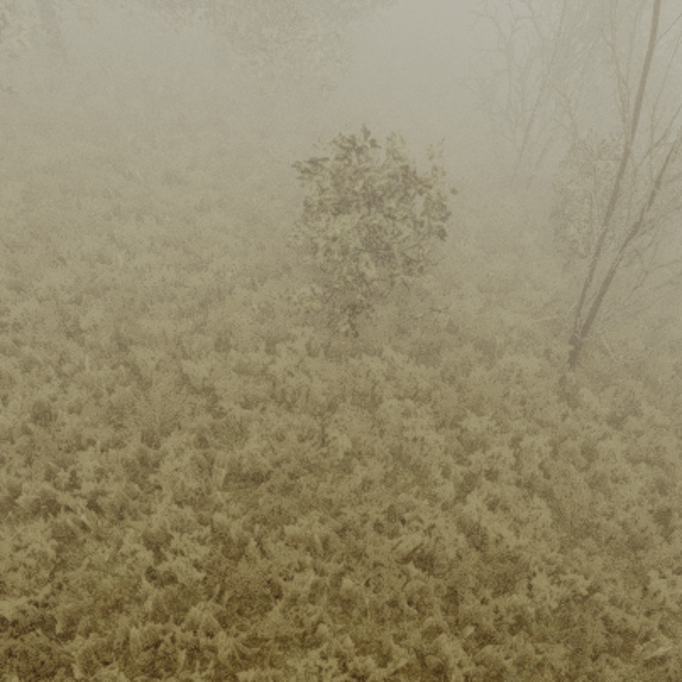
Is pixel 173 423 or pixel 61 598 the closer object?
pixel 61 598

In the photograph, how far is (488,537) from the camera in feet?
21.3

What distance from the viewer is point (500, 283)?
12.0 m

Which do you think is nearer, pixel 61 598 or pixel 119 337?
pixel 61 598

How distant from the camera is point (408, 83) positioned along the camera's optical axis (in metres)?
23.0

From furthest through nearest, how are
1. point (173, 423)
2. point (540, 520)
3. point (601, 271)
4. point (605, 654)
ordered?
point (601, 271), point (173, 423), point (540, 520), point (605, 654)

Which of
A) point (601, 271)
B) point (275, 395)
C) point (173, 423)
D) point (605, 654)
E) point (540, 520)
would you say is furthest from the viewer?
point (601, 271)

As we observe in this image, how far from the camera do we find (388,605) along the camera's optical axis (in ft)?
19.9

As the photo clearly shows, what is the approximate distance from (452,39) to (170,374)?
31553mm

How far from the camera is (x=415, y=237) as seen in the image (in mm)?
9548

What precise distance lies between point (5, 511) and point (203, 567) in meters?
2.53

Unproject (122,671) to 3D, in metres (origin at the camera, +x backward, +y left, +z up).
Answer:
(-5.34, 2.19, -3.35)

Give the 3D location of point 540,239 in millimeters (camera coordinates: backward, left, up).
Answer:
(-13677, -5100, 2503)

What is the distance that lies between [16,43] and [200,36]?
1168 centimetres

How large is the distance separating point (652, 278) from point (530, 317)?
4257 millimetres

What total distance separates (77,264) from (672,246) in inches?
584

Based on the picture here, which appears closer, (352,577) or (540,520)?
(352,577)

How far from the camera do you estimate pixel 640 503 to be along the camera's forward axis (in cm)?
764

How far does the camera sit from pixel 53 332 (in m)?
9.40

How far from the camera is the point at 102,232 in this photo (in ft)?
38.0

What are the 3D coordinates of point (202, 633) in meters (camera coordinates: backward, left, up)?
(-5.51, 1.45, -3.09)

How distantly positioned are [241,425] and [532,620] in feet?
15.9

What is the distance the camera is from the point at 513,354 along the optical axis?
32.0 ft
